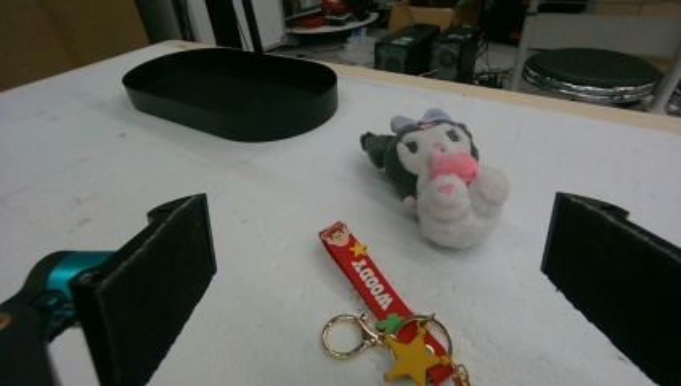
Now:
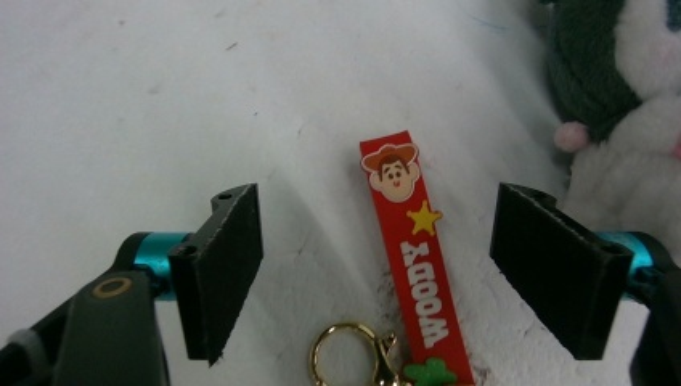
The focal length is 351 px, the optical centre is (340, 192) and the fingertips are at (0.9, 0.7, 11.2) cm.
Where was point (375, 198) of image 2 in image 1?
[332, 247]
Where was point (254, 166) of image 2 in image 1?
[266, 265]
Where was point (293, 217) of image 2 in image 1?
[294, 280]
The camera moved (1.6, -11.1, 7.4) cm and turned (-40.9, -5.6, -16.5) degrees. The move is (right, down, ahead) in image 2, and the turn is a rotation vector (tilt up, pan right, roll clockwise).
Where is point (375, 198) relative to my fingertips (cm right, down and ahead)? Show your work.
Match in image 1: (332, 247)
Lens distortion: small
With the camera's turn undone = (332, 247) rotated by (40.9, 5.6, 16.5) degrees = (393, -23)
Parallax in y = -23 - 198 = -221 px
Pixels from centre = -23 - 192 = -215 px
Depth = (focal length * move down - pixels from centre * move ahead) / parallax = (351 * (-11.1) - (-215) * 7.4) / (-221) = (-3896.1 - (-1591)) / (-221) = -2305.1 / (-221) = 10.4 cm
Right of the camera = (x - centre x) * depth / focal length = (375 - 340) * 10.4 / 351 = 1.0 cm
Down from the camera = (y - centre y) * depth / focal length = (198 - 192) * 10.4 / 351 = 0.2 cm
From the fingertips = (right, down, depth) - fingertips = (1.0, 0.2, 10.4) - (0.9, 0.7, 11.2) = (0.1, -0.5, -0.8) cm
Would closing now pinch that exact spot? yes
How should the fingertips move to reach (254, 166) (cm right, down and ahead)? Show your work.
Match in image 1: (266, 265)
Lens distortion: small
With the camera's turn undone = (266, 265) rotated by (40.9, 5.6, 16.5) degrees = (315, -23)
Parallax in y = -23 - 166 = -189 px
Pixels from centre = -23 - 192 = -215 px
Depth = (focal length * move down - pixels from centre * move ahead) / parallax = (351 * (-11.1) - (-215) * 7.4) / (-189) = (-3896.1 - (-1591)) / (-189) = -2305.1 / (-189) = 12.2 cm
Right of the camera = (x - centre x) * depth / focal length = (254 - 340) * 12.2 / 351 = -3.0 cm
Down from the camera = (y - centre y) * depth / focal length = (166 - 192) * 12.2 / 351 = -0.9 cm
From the fingertips = (right, down, depth) - fingertips = (-3.0, -0.9, 12.2) - (0.9, 0.7, 11.2) = (-3.9, -1.6, 1.0) cm
Would closing now pinch that exact spot? maybe
